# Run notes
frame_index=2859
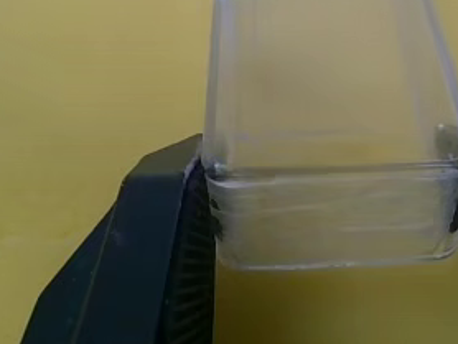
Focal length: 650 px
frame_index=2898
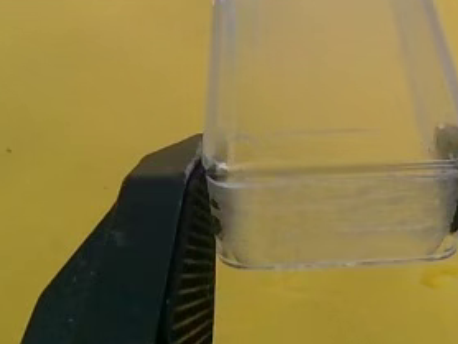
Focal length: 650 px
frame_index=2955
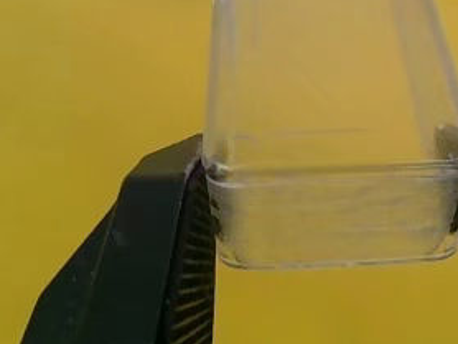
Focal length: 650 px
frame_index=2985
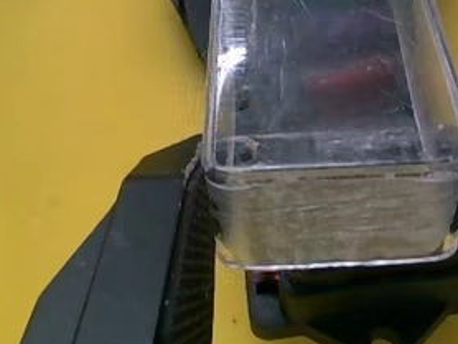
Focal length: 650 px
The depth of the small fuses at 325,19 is 10.6 cm.
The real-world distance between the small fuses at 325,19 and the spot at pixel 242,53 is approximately 1.6 cm.
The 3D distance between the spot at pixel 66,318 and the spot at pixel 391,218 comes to 4.4 cm.
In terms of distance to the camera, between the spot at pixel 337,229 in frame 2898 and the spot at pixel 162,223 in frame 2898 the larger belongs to the spot at pixel 337,229 in frame 2898.
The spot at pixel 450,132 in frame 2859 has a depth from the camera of 8.5 cm.
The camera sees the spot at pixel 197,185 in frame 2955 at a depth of 8.1 cm.
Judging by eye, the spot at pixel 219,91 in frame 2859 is 9.4 cm from the camera.
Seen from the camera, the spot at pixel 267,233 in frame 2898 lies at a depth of 9.4 cm.
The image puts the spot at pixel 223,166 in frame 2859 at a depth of 8.4 cm.
